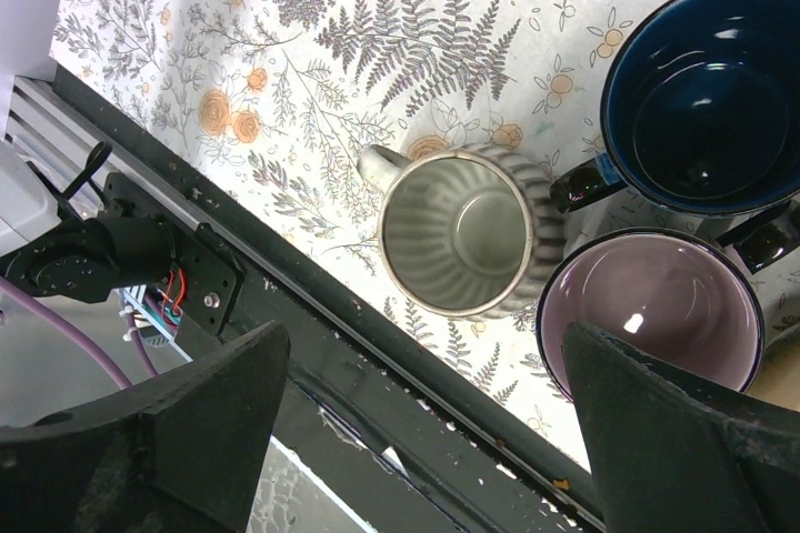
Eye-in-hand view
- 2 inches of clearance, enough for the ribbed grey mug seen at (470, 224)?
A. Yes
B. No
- B
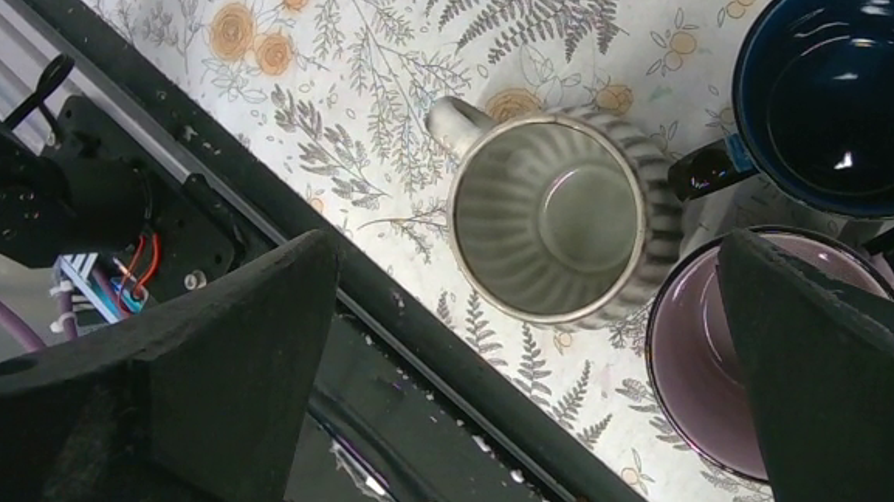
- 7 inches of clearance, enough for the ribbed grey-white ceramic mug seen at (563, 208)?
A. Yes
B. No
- A
